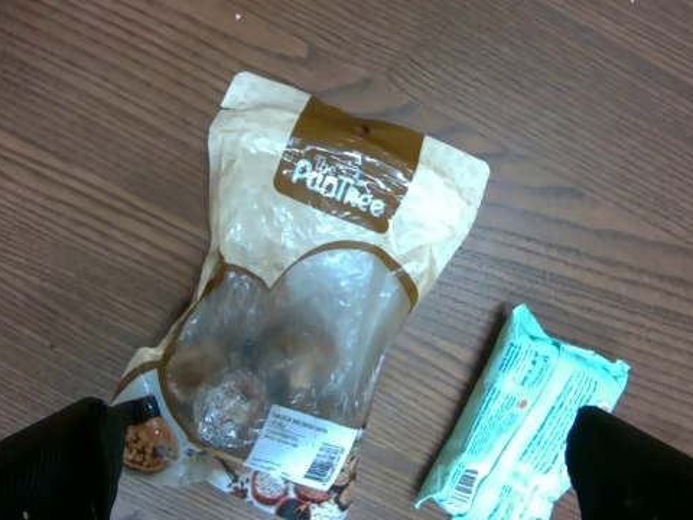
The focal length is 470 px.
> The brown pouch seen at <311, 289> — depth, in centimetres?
In this image, the depth of the brown pouch seen at <311, 289> is roughly 24.5 centimetres.
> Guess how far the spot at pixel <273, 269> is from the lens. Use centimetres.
From the viewpoint of this photo, the spot at pixel <273, 269> is 23.9 centimetres away.
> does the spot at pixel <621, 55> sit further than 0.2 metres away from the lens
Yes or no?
Yes.
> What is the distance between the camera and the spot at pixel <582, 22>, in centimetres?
From the viewpoint of this photo, the spot at pixel <582, 22> is 28.5 centimetres away.
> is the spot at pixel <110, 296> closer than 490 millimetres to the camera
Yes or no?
Yes.
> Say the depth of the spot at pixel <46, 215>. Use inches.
The spot at pixel <46, 215> lies at roughly 10.1 inches from the camera.
